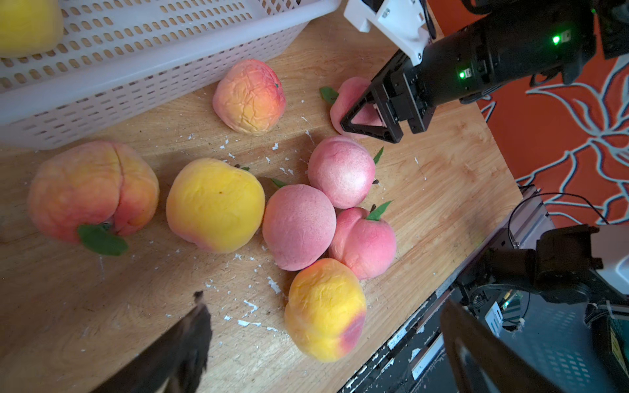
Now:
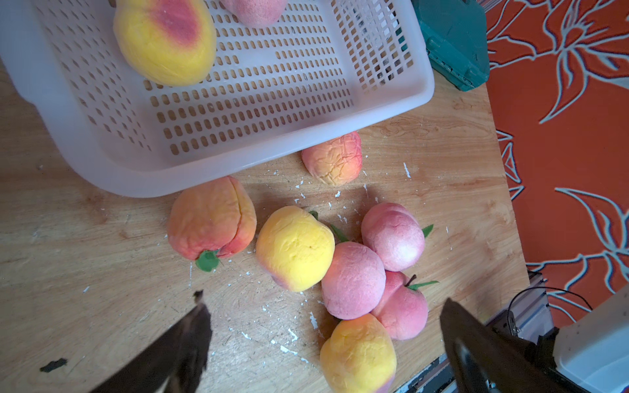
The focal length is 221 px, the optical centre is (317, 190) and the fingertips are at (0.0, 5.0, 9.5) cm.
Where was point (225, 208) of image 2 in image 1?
[92, 169]
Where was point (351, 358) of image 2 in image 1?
[306, 306]
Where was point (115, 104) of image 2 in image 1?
out of view
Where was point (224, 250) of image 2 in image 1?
[118, 223]
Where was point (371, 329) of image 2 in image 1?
[327, 271]
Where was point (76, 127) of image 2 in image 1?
out of view
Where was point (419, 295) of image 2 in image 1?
[380, 223]
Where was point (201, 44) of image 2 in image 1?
out of view
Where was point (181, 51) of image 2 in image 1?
out of view
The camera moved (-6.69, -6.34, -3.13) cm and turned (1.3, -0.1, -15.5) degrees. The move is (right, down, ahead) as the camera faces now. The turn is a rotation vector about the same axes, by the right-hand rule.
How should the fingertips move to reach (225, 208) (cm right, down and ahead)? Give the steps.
Match in image 1: (92, 169)
Lens distortion: small
Without the rotation = (92, 169) rotated by (-1.3, 0.1, 15.5) degrees = (107, 115)
Shift in x = 107 - 225 = -118 px
Pixels from centre = 107 - 317 = -210 px
Depth = (focal length * move right - pixels from centre * move ahead) / shift = (221 * (-6.69) - (-210) * (-3.13)) / (-118) = (-1478.49 - 657.3) / (-118) = -2135.79 / (-118) = 18.1 cm
Right of the camera = (x - centre x) * depth / focal length = (225 - 317) * 18.1 / 221 = -7.5 cm
Down from the camera = (y - centre y) * depth / focal length = (208 - 190) * 18.1 / 221 = 1.5 cm
From the fingertips = (right, down, depth) - fingertips = (-7.5, 1.5, 18.1) - (0.0, 5.0, 9.5) = (-7.5, -3.5, 8.6) cm
Would the fingertips close on that exact spot? no
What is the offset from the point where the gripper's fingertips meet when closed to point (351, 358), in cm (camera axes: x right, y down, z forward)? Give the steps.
Match in image 1: (306, 306)
Lens distortion: small
Without the rotation = (306, 306) rotated by (-1.3, 0.1, 15.5) degrees = (275, 305)
Shift in x = 275 - 351 = -76 px
Pixels from centre = 275 - 317 = -42 px
Depth = (focal length * move right - pixels from centre * move ahead) / shift = (221 * (-6.69) - (-42) * (-3.13)) / (-76) = (-1478.49 - 131.46) / (-76) = -1609.95 / (-76) = 21.2 cm
Right of the camera ≈ 3.2 cm
Down from the camera ≈ 15.2 cm
From the fingertips = (right, down, depth) - fingertips = (3.2, 15.2, 21.2) - (0.0, 5.0, 9.5) = (3.2, 10.2, 11.7) cm
Would the fingertips close on that exact spot? no
